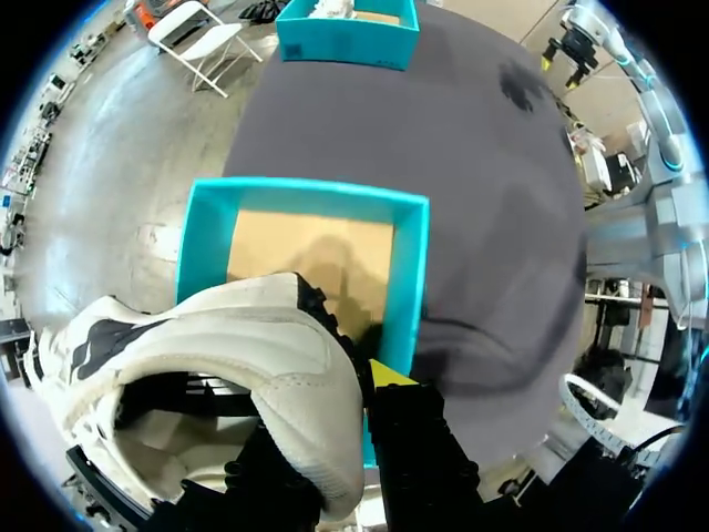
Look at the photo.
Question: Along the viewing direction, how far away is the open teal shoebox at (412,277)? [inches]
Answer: 10.7 in

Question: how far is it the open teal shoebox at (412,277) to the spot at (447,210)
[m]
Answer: 0.210 m

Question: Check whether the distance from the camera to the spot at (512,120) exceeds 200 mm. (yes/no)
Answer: yes

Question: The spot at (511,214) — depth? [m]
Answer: 0.418 m

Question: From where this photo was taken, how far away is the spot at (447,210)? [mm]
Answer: 406 mm

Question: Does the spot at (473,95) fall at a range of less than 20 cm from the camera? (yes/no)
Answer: no

